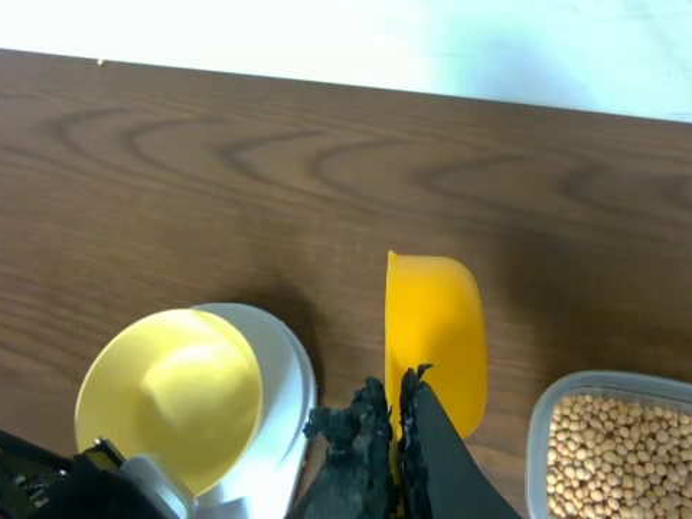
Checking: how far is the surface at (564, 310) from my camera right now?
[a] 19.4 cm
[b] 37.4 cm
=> [b] 37.4 cm
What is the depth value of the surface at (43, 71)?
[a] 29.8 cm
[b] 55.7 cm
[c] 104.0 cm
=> [b] 55.7 cm
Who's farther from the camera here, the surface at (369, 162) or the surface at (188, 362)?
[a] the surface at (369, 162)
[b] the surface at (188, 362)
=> [a] the surface at (369, 162)
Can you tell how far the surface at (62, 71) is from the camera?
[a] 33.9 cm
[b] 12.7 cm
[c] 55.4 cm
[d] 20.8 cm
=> [c] 55.4 cm
